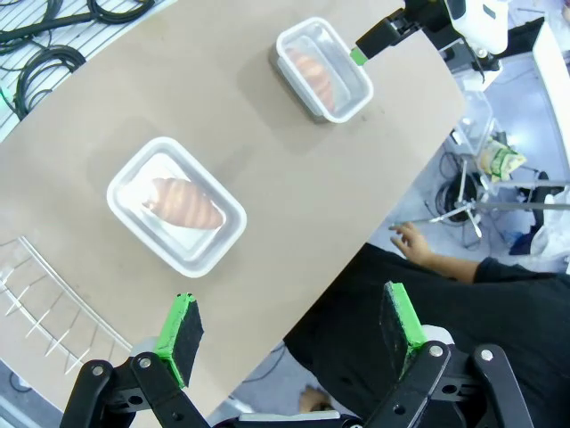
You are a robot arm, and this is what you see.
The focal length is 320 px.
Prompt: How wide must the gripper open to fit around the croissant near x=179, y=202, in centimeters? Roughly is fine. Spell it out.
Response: seven centimetres

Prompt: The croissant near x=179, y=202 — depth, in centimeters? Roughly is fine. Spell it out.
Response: forty-five centimetres

